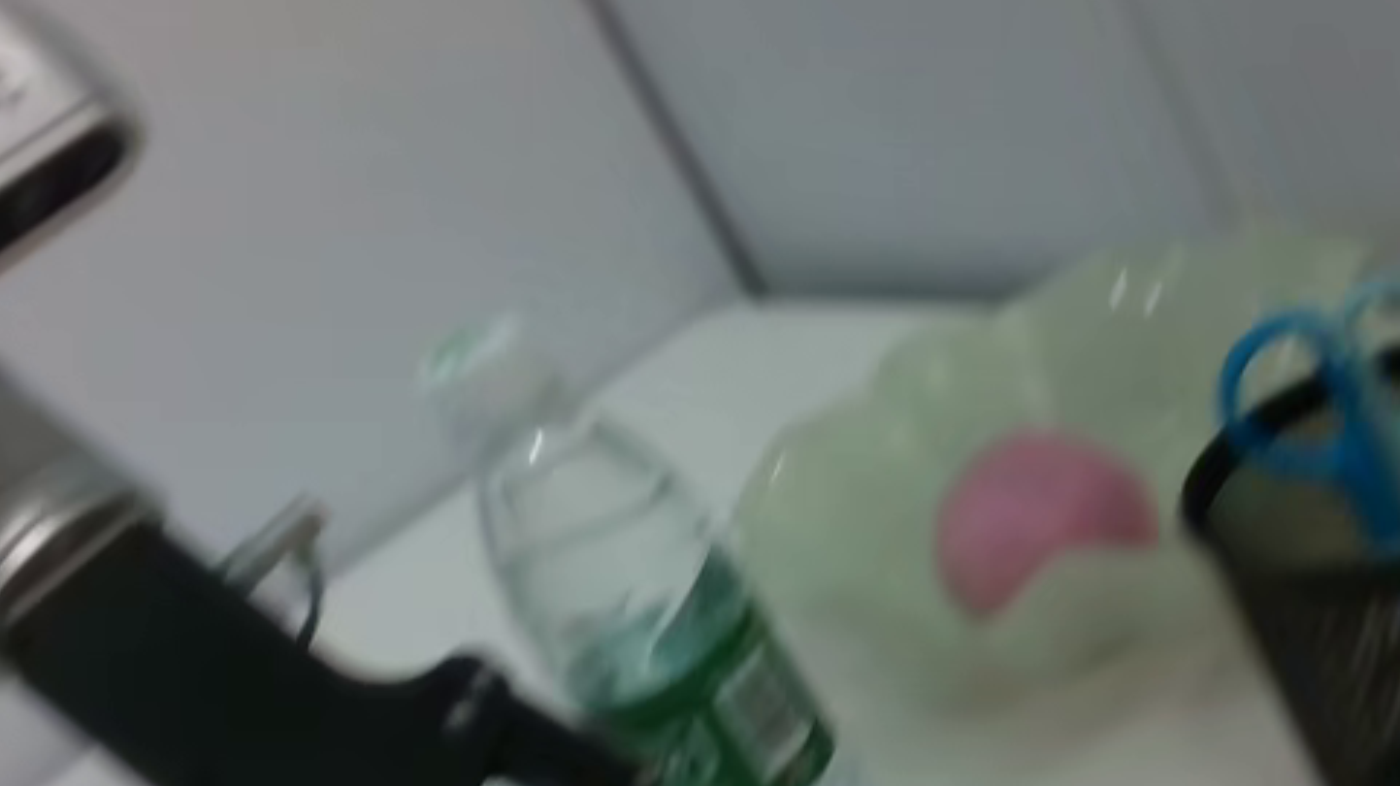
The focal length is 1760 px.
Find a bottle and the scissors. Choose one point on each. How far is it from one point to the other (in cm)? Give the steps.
Bottle: pixel (630, 604), depth ≈ 44.2 cm
Scissors: pixel (1386, 461), depth ≈ 34.5 cm
Offset across the image ≈ 15.5 cm
Depth offset = 44.2 − 34.5 = 9.7 cm
Total distance = √(offset across the image² + depth offset²) = √(15.5² + 9.7²) = 18.3 cm
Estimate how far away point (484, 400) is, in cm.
42.4
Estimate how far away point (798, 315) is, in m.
0.899
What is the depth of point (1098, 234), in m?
0.723
